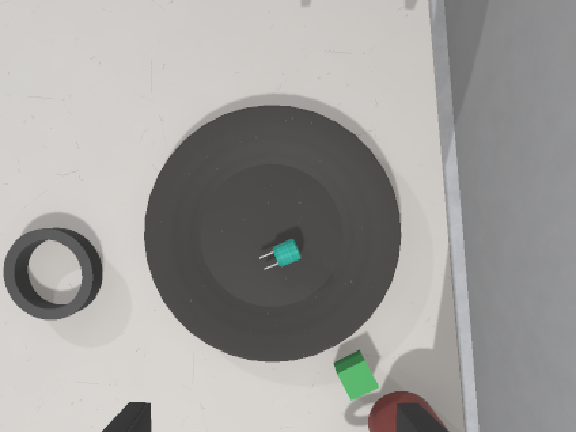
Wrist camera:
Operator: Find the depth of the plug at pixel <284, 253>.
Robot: around 41.8 cm
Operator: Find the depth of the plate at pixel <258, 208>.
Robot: around 44.4 cm
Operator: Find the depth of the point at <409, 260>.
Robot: around 44.9 cm
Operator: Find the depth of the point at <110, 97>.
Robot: around 44.6 cm
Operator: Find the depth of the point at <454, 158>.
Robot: around 120.2 cm
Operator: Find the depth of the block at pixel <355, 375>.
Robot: around 41.6 cm
